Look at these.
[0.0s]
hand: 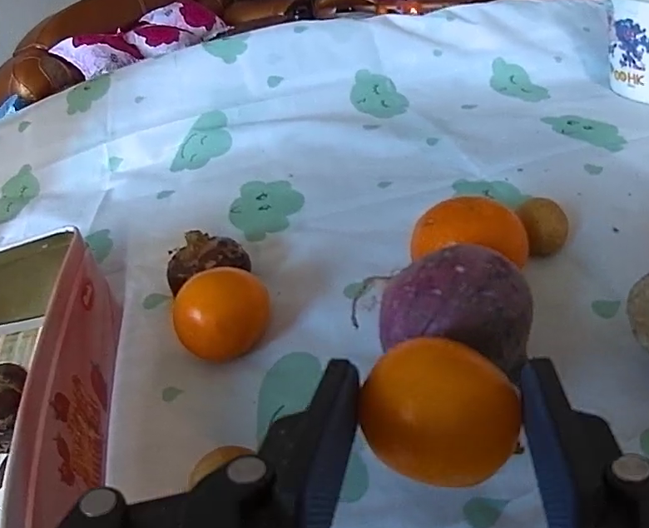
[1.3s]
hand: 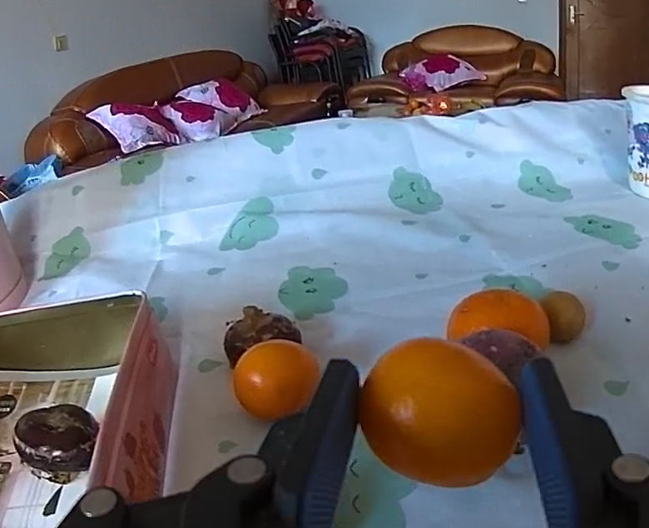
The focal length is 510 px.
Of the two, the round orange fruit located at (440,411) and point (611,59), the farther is point (611,59).
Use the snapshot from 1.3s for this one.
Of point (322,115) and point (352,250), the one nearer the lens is point (352,250).
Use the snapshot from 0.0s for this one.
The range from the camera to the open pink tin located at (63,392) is 15.7 centimeters.
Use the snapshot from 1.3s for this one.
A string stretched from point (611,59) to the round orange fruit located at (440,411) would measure 443.8 centimeters.
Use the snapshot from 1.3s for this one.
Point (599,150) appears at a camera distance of 44.8 centimeters.
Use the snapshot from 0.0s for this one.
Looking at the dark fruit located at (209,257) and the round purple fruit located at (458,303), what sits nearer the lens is the round purple fruit.
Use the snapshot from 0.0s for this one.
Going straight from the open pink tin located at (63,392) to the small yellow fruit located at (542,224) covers 20.2 centimeters.
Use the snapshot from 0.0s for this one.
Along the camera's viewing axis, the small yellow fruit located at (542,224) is 20.5 centimeters out.
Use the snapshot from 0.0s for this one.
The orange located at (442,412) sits 10.4 centimeters from the camera.
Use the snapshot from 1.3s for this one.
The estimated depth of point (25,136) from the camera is 235.3 centimeters.
